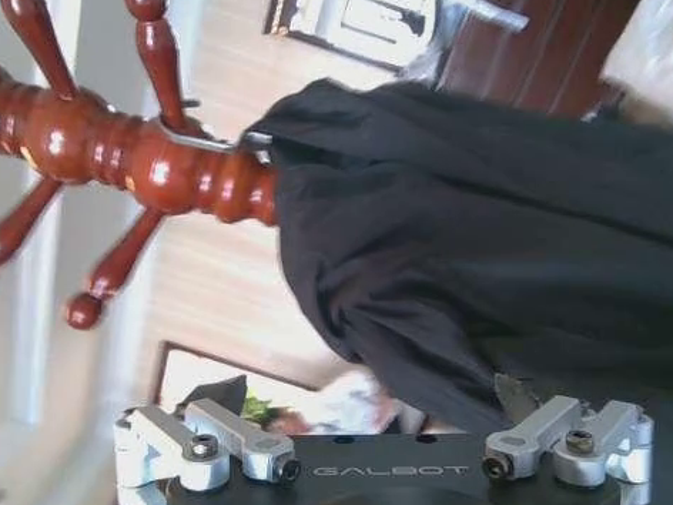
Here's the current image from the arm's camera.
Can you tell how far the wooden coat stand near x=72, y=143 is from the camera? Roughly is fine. Close to 0.5 m.
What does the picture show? A sideways view from a gripper shows dark clothing hanging on a glossy reddish-brown wooden coat stand, with framed pictures on the wall behind.
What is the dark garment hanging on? The dark garment is hanging on the wooden coat stand.
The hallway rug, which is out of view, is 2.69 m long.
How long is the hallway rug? 2.69 m
